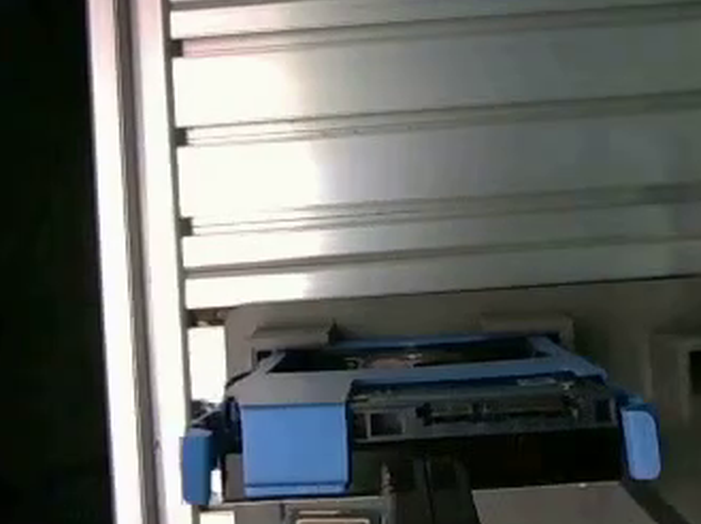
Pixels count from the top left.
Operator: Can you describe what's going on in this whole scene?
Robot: A blue and black device with a frame-like top sits in the lower part of the view, on or in front of a grey-brown panel. Behind it is a shiny silver metal surface with long parallel grooves, brightly lit on its left side. A metal rail runs along the left, and beyond it everything is nearly black.
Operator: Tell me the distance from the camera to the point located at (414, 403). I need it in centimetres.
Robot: approx. 21.7 centimeters
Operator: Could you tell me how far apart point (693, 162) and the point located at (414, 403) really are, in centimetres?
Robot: approx. 21.1 centimeters
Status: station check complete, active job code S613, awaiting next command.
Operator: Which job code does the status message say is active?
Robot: Job code S613
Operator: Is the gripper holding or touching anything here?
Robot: It's unclear from this view whether the gripper is holding or touching anything.
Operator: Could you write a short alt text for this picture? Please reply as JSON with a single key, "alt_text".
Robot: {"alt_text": "A blue and black mechanical device in front of a ribbed silver metal surface, with a dark area along the left side"}
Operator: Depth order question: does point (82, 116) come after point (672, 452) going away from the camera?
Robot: yes
